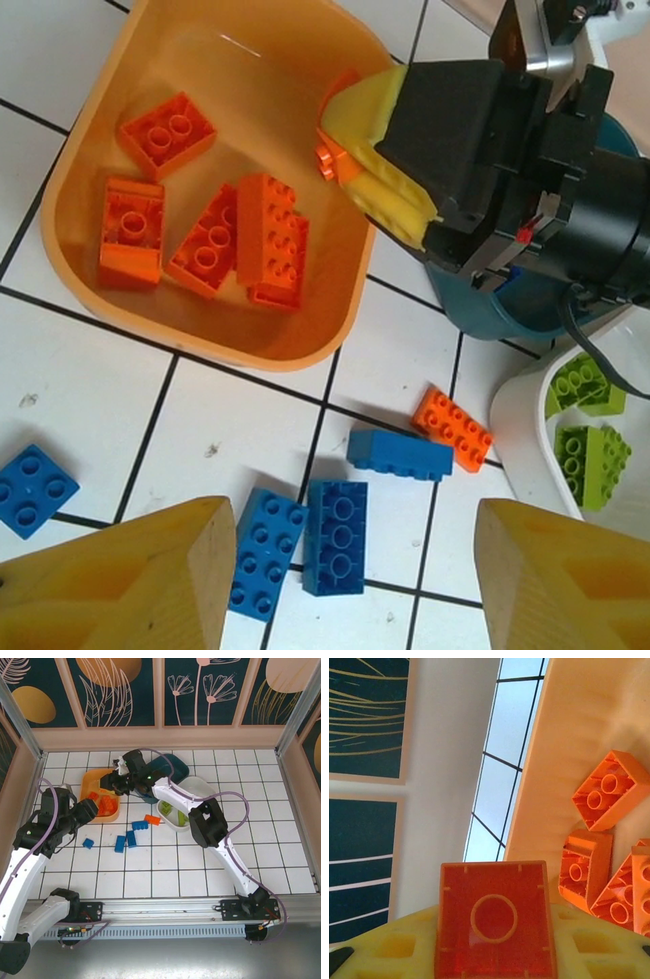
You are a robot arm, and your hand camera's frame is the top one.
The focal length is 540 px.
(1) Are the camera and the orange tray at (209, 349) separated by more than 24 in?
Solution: no
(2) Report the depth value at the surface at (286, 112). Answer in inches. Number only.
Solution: 15.1
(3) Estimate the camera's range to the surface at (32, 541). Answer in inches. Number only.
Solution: 10.5
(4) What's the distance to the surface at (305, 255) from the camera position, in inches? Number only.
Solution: 13.8
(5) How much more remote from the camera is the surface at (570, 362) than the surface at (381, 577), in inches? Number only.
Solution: 2.3
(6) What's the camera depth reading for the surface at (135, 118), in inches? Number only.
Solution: 13.0
